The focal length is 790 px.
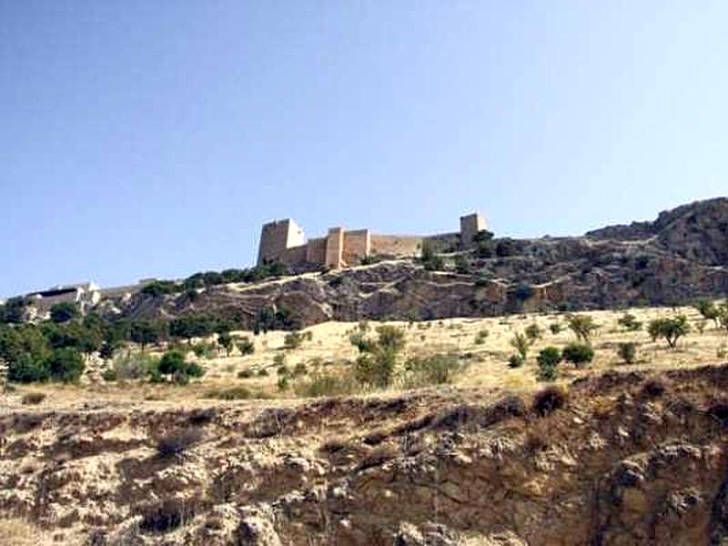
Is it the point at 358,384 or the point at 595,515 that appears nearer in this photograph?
the point at 595,515

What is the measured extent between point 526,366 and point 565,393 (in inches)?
484

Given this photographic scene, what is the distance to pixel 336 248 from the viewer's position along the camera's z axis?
214 ft

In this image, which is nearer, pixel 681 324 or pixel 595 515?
pixel 595 515

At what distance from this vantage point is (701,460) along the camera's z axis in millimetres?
10578

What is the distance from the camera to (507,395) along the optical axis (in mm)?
12781

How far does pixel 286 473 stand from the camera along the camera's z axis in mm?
12836

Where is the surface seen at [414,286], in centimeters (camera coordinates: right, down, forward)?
(345, 90, 5372)

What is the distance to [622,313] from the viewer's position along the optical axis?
134 feet

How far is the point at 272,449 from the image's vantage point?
1348 centimetres

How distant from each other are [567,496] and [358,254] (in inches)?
2179

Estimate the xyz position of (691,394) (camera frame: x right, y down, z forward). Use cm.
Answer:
(482, 179, 1157)

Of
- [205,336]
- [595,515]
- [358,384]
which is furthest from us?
[205,336]

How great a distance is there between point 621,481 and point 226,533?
576 centimetres

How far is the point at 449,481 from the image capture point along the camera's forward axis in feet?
37.8

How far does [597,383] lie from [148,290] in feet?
184

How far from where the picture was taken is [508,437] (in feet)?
38.7

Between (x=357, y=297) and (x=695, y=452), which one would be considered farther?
(x=357, y=297)

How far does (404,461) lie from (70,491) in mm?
6304

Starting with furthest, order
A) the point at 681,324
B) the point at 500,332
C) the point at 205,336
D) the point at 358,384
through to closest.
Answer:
the point at 205,336 > the point at 500,332 > the point at 681,324 > the point at 358,384

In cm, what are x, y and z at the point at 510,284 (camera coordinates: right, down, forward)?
(969, 75, 5212)

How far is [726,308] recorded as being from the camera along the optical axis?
33312 millimetres

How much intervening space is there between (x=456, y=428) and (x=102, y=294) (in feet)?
225
